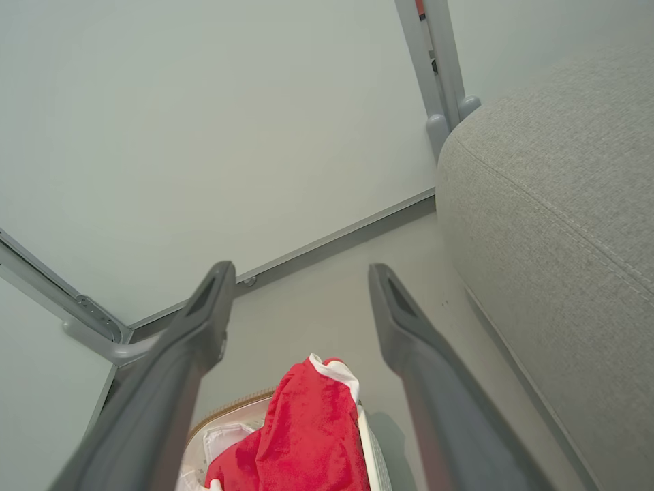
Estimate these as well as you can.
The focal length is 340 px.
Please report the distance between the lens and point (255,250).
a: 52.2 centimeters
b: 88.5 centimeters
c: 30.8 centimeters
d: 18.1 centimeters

b

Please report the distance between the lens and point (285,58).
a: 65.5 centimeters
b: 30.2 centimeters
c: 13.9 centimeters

a

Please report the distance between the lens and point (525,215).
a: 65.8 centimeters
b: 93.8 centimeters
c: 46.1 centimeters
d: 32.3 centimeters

d

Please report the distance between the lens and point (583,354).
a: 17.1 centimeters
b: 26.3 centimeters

b

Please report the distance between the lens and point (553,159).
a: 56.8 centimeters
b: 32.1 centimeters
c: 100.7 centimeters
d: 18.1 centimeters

b

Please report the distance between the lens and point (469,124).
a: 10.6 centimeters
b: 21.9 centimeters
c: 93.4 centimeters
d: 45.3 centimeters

d

